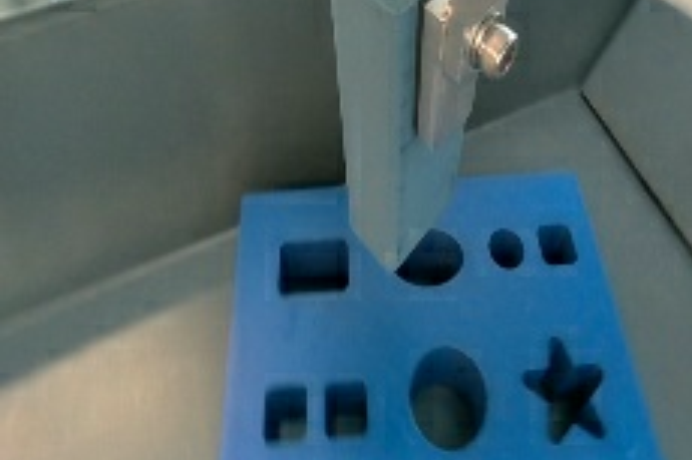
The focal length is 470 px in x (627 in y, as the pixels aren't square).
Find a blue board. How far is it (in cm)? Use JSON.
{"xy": [476, 401], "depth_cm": 27.4}
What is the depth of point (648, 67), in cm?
38.1
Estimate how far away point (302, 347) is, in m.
0.27
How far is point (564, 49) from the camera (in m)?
0.40
